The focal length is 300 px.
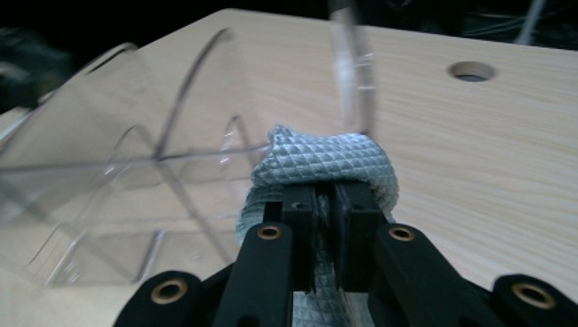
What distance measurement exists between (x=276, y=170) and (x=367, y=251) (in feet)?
0.12

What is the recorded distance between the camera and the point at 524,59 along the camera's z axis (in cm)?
34.3

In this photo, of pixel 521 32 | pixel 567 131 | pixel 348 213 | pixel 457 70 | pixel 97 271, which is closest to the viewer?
pixel 348 213

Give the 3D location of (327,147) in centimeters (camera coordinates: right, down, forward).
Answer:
(1.3, -0.5, 9.6)

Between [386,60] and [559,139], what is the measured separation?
0.686 ft

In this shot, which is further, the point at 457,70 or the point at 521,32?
the point at 521,32

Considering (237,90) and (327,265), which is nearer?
(327,265)

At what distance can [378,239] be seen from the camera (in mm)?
69

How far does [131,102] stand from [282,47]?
0.799 feet

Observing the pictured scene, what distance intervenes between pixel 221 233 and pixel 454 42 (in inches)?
15.26

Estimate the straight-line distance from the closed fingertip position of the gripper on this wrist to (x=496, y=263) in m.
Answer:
0.15

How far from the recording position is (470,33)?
68.40 inches

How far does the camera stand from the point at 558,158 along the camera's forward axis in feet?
0.77

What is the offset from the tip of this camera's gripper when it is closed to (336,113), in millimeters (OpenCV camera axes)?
(43, -64, 211)

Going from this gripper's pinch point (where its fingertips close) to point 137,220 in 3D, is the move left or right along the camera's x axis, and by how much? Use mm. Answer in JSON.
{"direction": "left", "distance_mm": 142}

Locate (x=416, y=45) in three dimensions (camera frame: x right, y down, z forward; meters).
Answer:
(0.178, -0.165, 0.408)

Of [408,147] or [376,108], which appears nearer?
[408,147]

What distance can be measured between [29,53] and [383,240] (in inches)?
11.67

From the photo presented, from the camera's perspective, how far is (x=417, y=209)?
223 mm

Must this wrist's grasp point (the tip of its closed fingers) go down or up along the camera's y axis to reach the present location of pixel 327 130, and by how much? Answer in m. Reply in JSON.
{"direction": "up", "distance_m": 0.044}

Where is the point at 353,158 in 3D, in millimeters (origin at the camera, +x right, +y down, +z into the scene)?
(21, -2, 94)

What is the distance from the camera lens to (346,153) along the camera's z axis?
0.311 feet

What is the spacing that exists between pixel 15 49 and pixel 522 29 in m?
2.03

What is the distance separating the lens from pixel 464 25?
1486 mm

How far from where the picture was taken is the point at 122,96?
0.44 m

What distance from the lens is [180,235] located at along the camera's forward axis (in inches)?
9.49

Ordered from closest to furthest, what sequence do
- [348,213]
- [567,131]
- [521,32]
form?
[348,213]
[567,131]
[521,32]
